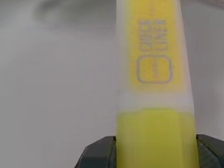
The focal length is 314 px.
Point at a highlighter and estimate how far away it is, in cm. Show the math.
Location: (154, 84)
Endpoints: (120, 93), (191, 90)
Apparent span = sqrt((191 - 120)^2 + (93 - 90)^2) = 71 px
Physical span ≈ 2.2 cm
Depth = focal length * physical span / apparent span = 314 * 2.2 / 71 = 9.7 cm
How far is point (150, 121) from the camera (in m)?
0.093
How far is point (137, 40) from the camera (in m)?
0.107
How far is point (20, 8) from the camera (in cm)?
20.1
